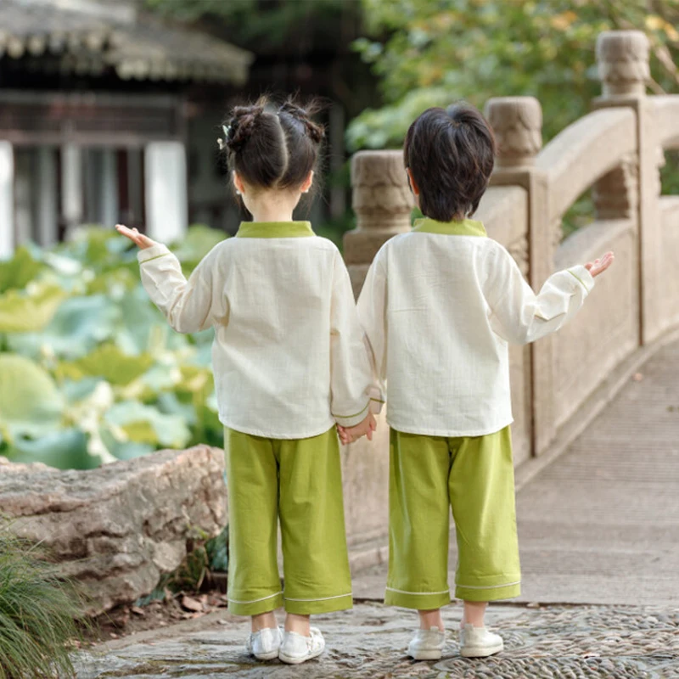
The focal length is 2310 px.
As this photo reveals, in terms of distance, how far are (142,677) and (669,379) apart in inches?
250

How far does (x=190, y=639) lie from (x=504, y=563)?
1.16m

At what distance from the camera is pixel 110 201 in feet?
98.5

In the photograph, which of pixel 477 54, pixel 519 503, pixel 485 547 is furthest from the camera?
pixel 477 54

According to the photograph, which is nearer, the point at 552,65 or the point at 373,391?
the point at 373,391

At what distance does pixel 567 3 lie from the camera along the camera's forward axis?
1781 cm

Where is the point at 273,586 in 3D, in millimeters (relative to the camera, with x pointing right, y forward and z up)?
(-167, 5868, -627)

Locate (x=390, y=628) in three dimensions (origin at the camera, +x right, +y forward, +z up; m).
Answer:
(0.15, 6.70, -0.84)

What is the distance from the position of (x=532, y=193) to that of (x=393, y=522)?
4224mm

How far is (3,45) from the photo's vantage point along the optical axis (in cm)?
2425

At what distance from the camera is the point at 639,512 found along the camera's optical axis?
30.0 feet

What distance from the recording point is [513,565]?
5.81 meters

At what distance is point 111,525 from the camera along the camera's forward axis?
6.76 metres

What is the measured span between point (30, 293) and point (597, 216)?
4.72 meters

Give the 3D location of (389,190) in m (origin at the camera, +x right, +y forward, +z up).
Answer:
(0.19, 8.63, 0.56)

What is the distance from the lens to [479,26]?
19460 millimetres

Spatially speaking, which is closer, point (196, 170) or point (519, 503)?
point (519, 503)

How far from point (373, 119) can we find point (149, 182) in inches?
400

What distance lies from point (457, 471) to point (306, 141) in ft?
2.98

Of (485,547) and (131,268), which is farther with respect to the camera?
(131,268)

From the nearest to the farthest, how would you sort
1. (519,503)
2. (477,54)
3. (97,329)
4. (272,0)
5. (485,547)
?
(485,547) → (519,503) → (97,329) → (477,54) → (272,0)

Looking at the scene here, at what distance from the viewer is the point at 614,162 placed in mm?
11671

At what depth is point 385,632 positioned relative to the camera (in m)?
6.55
